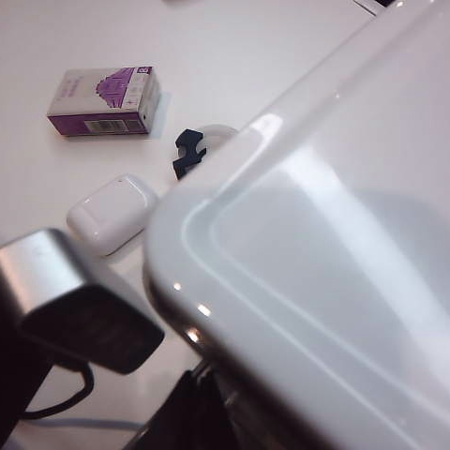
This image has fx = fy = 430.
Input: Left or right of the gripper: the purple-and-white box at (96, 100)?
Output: left
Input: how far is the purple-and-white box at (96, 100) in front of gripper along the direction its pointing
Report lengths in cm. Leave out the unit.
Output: 26.2
